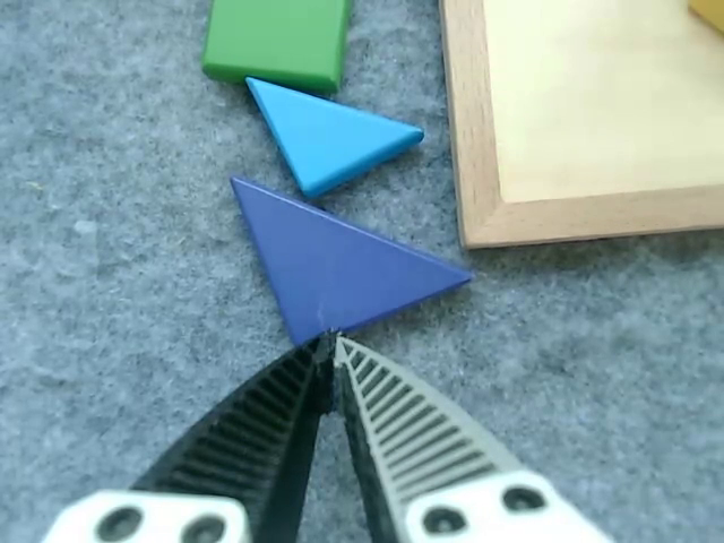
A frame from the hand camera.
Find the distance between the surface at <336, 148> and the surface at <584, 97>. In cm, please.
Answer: ~6.4 cm
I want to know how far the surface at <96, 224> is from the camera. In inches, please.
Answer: ~5.4 in
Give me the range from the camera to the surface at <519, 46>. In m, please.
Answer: ~0.131 m
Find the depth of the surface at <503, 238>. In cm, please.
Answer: ~12.2 cm
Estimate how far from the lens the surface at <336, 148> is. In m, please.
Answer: ~0.127 m
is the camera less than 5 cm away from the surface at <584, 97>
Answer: No
